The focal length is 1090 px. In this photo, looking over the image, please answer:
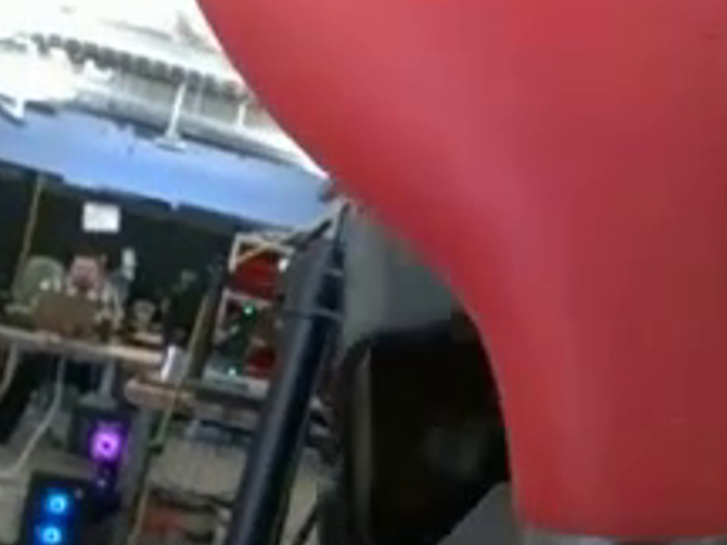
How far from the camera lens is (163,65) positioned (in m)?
5.021

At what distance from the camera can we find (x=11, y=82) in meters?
4.973

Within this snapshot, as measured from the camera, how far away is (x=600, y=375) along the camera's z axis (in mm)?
69

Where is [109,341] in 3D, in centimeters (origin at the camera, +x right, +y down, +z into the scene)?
(-107.1, 30.6, 487.3)

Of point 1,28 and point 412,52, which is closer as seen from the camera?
point 412,52

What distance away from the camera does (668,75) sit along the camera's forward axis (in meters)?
0.066

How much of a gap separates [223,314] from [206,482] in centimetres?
71.6

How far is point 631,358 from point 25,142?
515.1 centimetres

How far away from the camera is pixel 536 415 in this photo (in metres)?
0.072

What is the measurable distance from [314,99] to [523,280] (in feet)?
0.062

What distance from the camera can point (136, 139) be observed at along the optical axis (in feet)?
16.410

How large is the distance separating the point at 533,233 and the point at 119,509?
4.103m

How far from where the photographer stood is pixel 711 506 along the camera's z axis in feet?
0.224

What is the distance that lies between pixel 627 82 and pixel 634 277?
12mm

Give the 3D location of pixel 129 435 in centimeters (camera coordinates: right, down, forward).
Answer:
(-87.0, 62.6, 426.4)

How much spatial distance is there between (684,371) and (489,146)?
0.019 meters

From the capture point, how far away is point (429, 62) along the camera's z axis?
7.0 centimetres

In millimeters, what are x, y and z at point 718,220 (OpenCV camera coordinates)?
(23, -3, 67)

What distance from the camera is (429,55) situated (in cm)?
7.0
